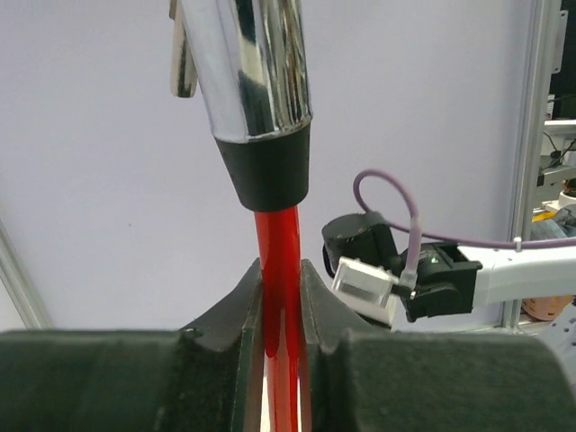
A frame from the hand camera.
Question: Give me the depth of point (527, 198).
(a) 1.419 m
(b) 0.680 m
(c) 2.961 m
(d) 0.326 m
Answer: b

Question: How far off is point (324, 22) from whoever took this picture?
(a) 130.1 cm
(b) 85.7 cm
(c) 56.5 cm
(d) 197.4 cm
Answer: c

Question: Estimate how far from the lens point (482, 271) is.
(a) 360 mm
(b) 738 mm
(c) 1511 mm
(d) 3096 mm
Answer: a

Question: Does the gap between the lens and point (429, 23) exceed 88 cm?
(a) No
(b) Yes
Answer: a

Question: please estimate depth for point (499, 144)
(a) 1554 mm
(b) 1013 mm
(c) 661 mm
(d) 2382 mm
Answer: c

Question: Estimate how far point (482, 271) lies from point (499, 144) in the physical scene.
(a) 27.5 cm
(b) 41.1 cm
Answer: b

